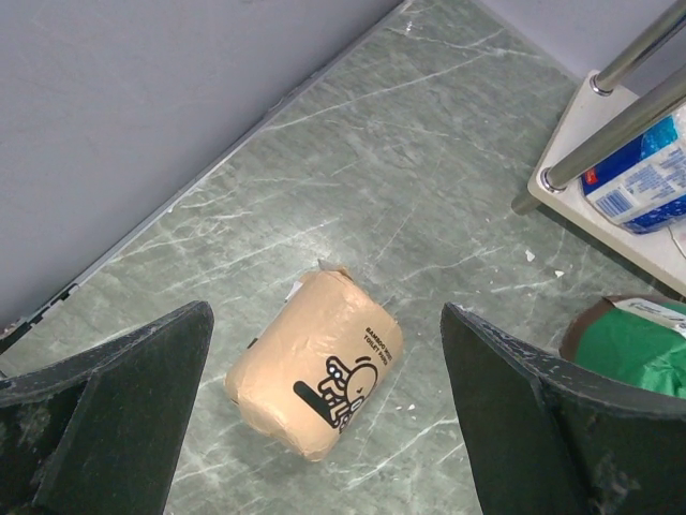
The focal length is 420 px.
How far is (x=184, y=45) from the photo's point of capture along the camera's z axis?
315mm

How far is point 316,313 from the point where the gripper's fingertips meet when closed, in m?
0.168

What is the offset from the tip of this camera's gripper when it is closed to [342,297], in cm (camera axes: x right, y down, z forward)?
(-0.1, 1.0, 17.0)

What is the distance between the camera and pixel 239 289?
0.412m

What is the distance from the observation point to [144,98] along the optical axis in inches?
12.56

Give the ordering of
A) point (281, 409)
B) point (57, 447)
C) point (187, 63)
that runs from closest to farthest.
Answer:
point (57, 447), point (281, 409), point (187, 63)

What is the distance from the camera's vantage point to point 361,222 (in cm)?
45.6

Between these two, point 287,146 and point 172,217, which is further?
point 287,146

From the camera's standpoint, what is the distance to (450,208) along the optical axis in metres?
0.482

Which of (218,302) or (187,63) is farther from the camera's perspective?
(218,302)

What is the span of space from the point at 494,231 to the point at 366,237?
0.504 feet

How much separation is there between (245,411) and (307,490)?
0.127 metres

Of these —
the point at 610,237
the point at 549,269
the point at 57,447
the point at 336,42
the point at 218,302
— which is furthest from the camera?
the point at 336,42

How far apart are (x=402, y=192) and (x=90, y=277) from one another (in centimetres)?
33.0

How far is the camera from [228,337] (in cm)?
39.7

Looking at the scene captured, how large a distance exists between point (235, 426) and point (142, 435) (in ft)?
1.017

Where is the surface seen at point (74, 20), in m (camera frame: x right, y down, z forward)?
(-0.151, -0.135, 0.235)

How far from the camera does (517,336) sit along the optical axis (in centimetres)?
44.9

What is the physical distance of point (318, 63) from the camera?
523mm

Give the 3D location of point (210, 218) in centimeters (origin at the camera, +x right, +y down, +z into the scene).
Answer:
(-13.4, -4.3, 42.8)

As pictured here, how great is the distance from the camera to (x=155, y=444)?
99 mm

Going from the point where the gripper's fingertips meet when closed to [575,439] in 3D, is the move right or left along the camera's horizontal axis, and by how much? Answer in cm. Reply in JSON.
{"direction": "right", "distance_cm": 4.0}

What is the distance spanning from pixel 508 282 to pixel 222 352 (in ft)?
1.026

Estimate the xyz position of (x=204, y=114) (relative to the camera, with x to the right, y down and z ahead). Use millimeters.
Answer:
(-130, -138, 396)

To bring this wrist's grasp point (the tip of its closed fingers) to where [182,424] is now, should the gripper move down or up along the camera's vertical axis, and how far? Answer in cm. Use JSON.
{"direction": "down", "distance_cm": 2.8}

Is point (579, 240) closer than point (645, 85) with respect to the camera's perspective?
Yes

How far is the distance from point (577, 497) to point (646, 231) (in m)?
0.443
